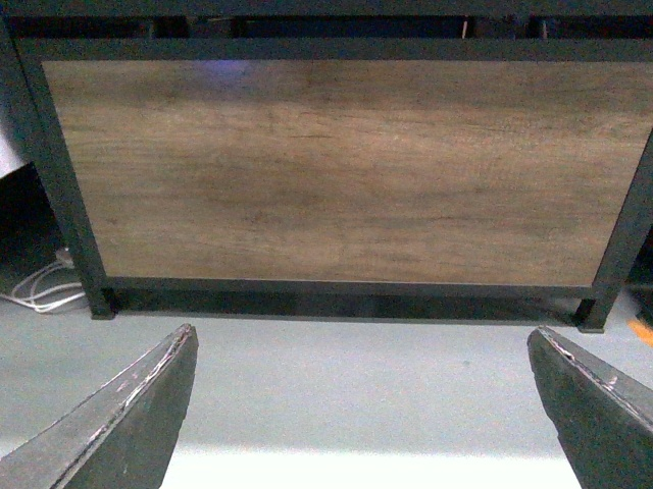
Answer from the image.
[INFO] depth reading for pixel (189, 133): 65.9 centimetres
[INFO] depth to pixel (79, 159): 69.0 centimetres
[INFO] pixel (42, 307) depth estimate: 92.5 centimetres
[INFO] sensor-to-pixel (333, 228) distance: 74.4 centimetres
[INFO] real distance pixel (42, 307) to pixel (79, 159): 43.6 centimetres
